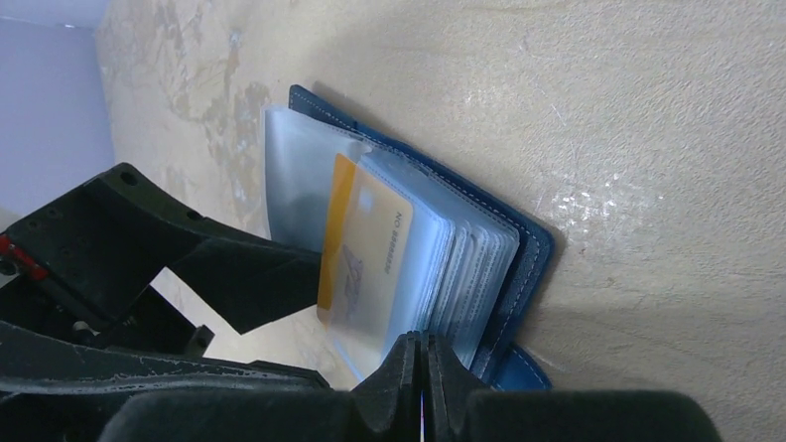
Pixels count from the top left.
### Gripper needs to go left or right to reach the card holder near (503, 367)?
right

